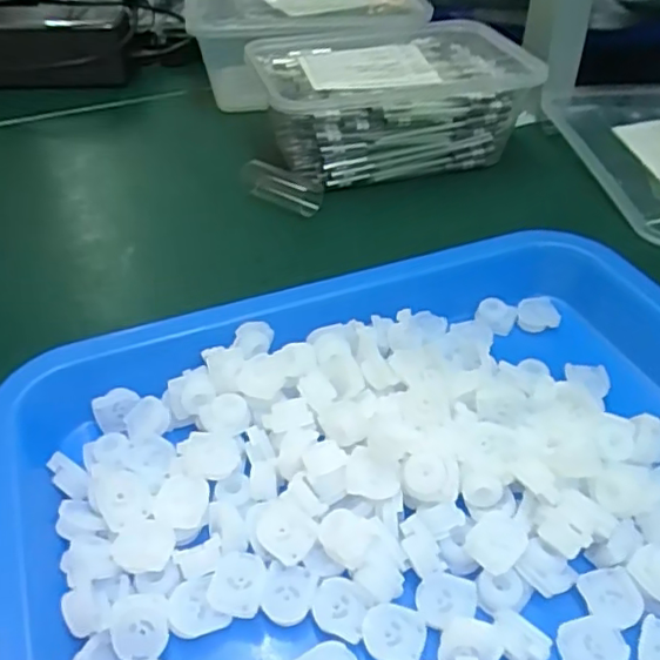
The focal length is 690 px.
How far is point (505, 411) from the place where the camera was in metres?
0.253

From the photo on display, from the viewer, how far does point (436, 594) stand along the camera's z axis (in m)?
0.218

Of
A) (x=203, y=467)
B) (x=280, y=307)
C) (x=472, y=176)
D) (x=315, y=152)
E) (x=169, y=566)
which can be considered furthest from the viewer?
(x=472, y=176)

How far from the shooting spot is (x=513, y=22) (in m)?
0.527

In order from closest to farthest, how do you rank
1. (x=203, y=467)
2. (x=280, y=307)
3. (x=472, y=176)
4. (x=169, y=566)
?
1. (x=169, y=566)
2. (x=203, y=467)
3. (x=280, y=307)
4. (x=472, y=176)

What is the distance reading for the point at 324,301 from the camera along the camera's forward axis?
306 millimetres

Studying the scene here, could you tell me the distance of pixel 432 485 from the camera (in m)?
0.232

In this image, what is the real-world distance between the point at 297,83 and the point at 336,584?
324 mm

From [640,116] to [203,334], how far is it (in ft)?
1.181

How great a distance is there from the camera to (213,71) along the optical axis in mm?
545

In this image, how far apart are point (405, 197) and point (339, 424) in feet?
0.846

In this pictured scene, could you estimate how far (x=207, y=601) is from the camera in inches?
8.42

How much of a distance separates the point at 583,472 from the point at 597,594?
0.039m

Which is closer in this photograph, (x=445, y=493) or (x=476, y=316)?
(x=445, y=493)

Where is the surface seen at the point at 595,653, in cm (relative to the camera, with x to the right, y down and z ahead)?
(8.0, 9.7, 20.5)

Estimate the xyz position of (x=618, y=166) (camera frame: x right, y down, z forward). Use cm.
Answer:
(18.9, -10.7, 44.9)

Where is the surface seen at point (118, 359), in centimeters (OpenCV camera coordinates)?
(-8.7, 1.2, 28.2)

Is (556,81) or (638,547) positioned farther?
(556,81)

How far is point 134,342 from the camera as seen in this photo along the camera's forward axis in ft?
0.934

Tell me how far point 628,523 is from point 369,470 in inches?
3.41

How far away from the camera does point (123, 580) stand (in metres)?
0.221

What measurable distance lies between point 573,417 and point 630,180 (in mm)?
249

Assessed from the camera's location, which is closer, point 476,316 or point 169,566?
point 169,566
